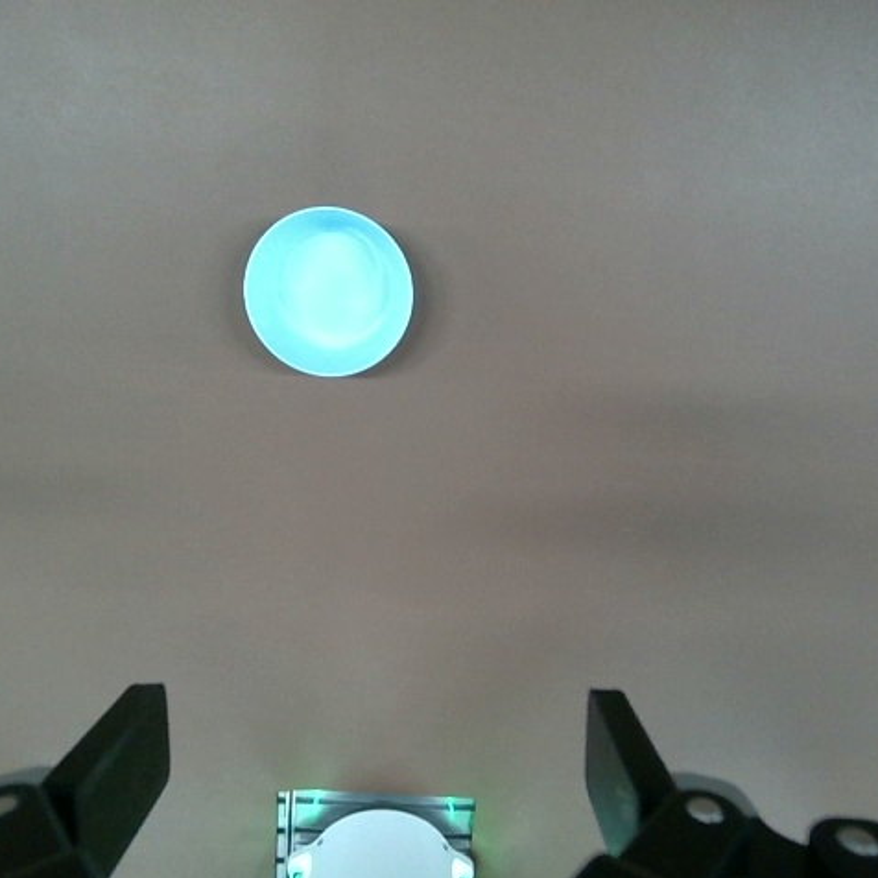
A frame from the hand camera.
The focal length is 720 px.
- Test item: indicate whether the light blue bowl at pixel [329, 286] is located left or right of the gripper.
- left
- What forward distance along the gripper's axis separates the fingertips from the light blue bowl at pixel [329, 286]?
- 405 mm
